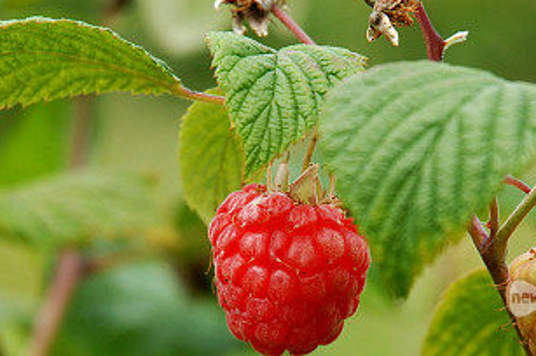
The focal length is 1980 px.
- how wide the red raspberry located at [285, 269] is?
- 0.020 metres.
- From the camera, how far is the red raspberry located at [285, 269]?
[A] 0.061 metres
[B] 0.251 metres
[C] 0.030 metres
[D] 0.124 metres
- B
